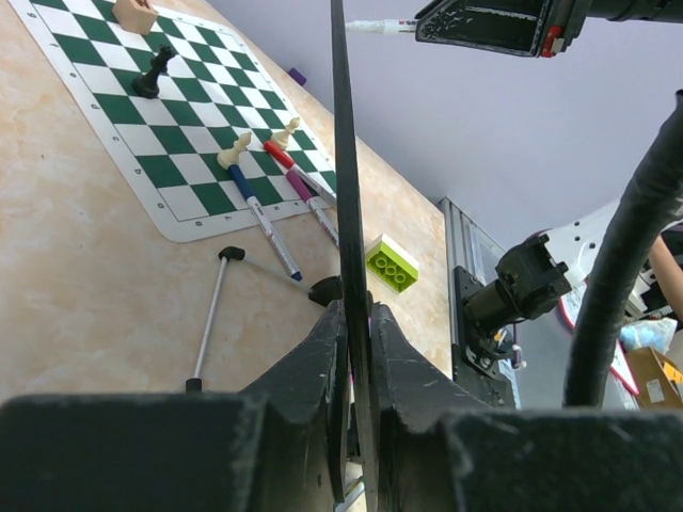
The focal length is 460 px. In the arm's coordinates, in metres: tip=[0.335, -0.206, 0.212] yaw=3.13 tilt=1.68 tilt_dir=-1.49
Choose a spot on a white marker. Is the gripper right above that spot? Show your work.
White marker: pixel (392, 27)
Going straight down, the gripper lands at: (135, 503)
Error right in the picture ≈ 0.005 m
Error up in the picture ≈ 0.246 m
Picture right, in the arm's axes = (cos(yaw), sin(yaw)) = (cos(3.13), sin(3.13)) = (-1.000, 0.012)
Picture up, in the arm's axes = (-sin(yaw), cos(yaw)) = (-0.012, -1.000)
Move = error right · picture right + error up · picture up = 0.005 · (-1.000, 0.012) + 0.246 · (-0.012, -1.000) = (-0.008, -0.246) m
Goal = tip + move = (0.335, -0.206) + (-0.008, -0.246) = (0.327, -0.452) m
Distance to move = √((-0.008)² + (-0.246)²) = 0.246 m
Lined up (within 0.02 m)? 0.246 ≥ 0.02, so no
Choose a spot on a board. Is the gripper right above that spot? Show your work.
Board: pixel (165, 133)
Going straight down, the gripper lands at: (135, 503)
Error right in the picture ≈ -0.092 m, ignoring height (the point only appears right of the landing spot because of the viewpoint)
Error up in the picture ≈ 0.321 m
Picture right, in the arm's axes = (cos(yaw), sin(yaw)) = (cos(3.13), sin(3.13)) = (-1.000, 0.012)
Picture up, in the arm's axes = (-sin(yaw), cos(yaw)) = (-0.012, -1.000)
Move = error right · picture right + error up · picture up = -0.092 · (-1.000, 0.012) + 0.321 · (-0.012, -1.000) = (0.088, -0.322) m
Goal = tip + move = (0.335, -0.206) + (0.088, -0.322) = (0.423, -0.528) m
Distance to move = √(0.088² + (-0.322)²) = 0.334 m
Lined up (within 0.02 m)? 0.334 ≥ 0.02, so no
